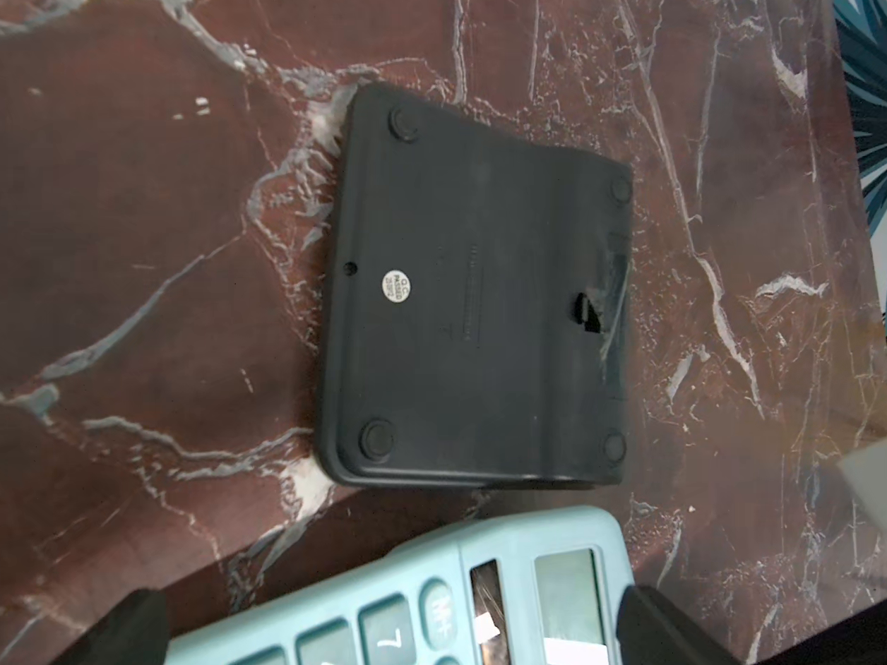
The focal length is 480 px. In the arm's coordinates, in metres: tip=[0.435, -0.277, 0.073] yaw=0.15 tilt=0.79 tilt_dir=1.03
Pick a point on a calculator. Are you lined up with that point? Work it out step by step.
Calculator: at (445, 656)
Going straight down, the gripper lands at: (292, 539)
Offset right in the image ≈ 0.040 m
Offset up in the image ≈ -0.032 m
Image right, in the arm's axes = (cos(yaw), sin(yaw)) = (cos(0.15), sin(0.15)) = (0.989, 0.149)
Image up, in the arm's axes = (-sin(yaw), cos(yaw)) = (-0.149, 0.989)
Move = offset right × image right + offset up × image up = 0.040 × (0.989, 0.149) + (-0.032) × (-0.149, 0.989) = (0.044, -0.026) m
New position = tip + move = (0.435, -0.277) + (0.044, -0.026) = (0.479, -0.303) m
Distance to move = √(0.044² + (-0.026)²) = 0.051 m
Lined up (within 0.02 m)? 0.051 ≥ 0.02, so no
